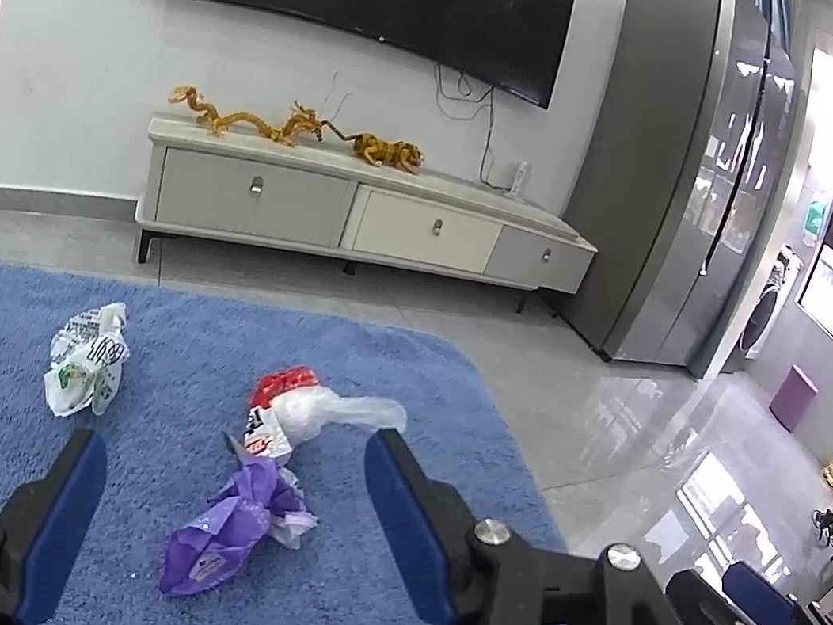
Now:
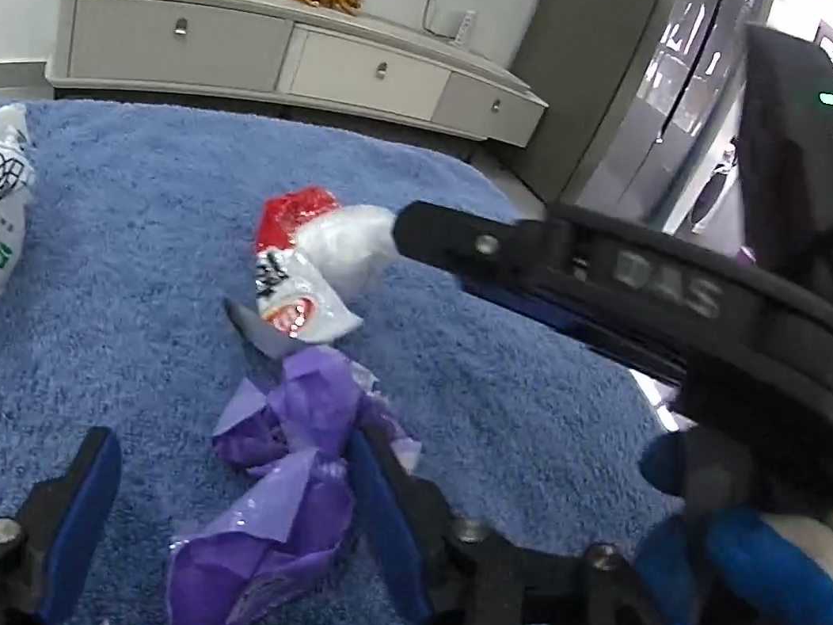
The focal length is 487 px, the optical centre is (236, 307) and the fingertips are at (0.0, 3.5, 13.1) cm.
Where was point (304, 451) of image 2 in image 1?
[237, 501]
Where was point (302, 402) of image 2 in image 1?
[248, 477]
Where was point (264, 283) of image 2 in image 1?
[250, 426]
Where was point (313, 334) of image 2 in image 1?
[268, 454]
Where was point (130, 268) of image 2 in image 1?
[178, 409]
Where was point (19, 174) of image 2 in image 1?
[121, 352]
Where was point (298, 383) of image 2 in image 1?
[244, 474]
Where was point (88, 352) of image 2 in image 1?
[148, 451]
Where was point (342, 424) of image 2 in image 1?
[267, 490]
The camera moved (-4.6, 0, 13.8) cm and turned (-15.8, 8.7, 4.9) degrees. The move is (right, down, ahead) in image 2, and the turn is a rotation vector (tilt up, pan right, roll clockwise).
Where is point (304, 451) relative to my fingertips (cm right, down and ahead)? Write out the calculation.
In image 1: (237, 501)
Lens distortion: small
Without the rotation = (237, 501) rotated by (15.8, -8.7, -4.9) degrees = (175, 361)
Parallax in x = 175 - 304 = -129 px
Pixels from centre = 175 - 236 = -61 px
Depth = (focal length * move right - pixels from centre * move ahead) / parallax = (487 * (-4.6) - (-61) * 13.8) / (-129) = (-2240.2 - (-841.8)) / (-129) = -1398.4 / (-129) = 10.8 cm
Right of the camera = (x - centre x) * depth / focal length = (304 - 236) * 10.8 / 487 = 1.5 cm
Down from the camera = (y - centre y) * depth / focal length = (451 - 307) * 10.8 / 487 = 3.2 cm
Offset = (right, down, depth) - fingertips = (1.5, 3.2, 10.8) - (0.0, 3.5, 13.1) = (1.5, -0.3, -2.3) cm
Would closing now pinch that exact spot? yes
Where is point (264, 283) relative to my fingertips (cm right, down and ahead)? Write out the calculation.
In image 1: (250, 426)
Lens distortion: small
Without the rotation = (250, 426) rotated by (15.8, -8.7, -4.9) degrees = (180, 291)
Parallax in x = 180 - 264 = -84 px
Pixels from centre = 180 - 236 = -56 px
Depth = (focal length * move right - pixels from centre * move ahead) / parallax = (487 * (-4.6) - (-56) * 13.8) / (-84) = (-2240.2 - (-772.8)) / (-84) = -1467.4 / (-84) = 17.5 cm
Right of the camera = (x - centre x) * depth / focal length = (264 - 236) * 17.5 / 487 = 1.0 cm
Down from the camera = (y - centre y) * depth / focal length = (283 - 307) * 17.5 / 487 = -0.9 cm
Offset = (right, down, depth) - fingertips = (1.0, -0.9, 17.5) - (0.0, 3.5, 13.1) = (1.0, -4.4, 4.4) cm
Would closing now pinch that exact spot? no
